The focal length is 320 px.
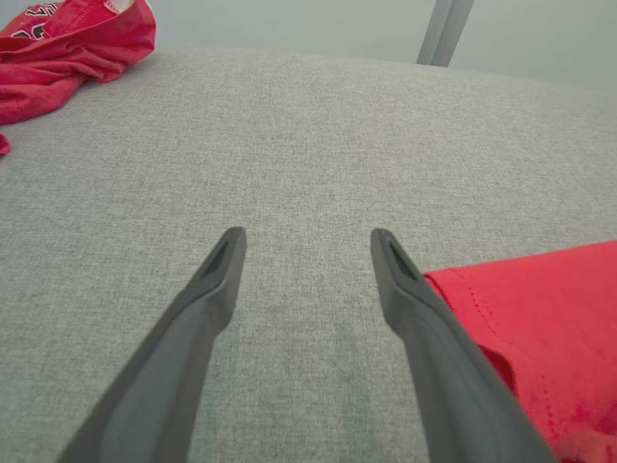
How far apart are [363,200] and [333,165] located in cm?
3.4

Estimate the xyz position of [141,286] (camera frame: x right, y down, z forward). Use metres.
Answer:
(-0.074, 0.025, 0.136)

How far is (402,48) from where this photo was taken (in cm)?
62.3

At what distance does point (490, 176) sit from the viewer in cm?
20.9

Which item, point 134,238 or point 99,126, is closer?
point 134,238

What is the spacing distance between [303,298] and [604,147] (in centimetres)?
29.0

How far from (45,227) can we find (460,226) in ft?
0.720

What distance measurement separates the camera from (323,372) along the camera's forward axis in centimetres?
12.5

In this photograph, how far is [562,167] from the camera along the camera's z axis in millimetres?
225

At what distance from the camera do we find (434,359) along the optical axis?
0.069 m

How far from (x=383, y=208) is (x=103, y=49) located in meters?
0.249

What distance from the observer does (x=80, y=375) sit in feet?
0.372

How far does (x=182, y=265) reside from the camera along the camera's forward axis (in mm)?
144

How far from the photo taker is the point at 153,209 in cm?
16.3

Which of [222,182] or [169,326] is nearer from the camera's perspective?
[169,326]

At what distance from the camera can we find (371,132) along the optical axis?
227 mm

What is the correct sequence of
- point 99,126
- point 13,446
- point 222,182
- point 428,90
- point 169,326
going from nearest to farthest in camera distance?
point 169,326, point 13,446, point 222,182, point 99,126, point 428,90

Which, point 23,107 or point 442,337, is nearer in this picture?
point 442,337

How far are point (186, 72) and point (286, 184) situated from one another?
0.565 ft

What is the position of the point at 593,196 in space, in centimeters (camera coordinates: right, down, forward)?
(19.0, -2.3, 20.8)

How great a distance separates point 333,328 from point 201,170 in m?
0.119

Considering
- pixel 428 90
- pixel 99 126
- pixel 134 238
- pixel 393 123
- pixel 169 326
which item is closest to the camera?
pixel 169 326

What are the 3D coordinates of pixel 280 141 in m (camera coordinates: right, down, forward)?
(-0.019, -0.061, 0.210)
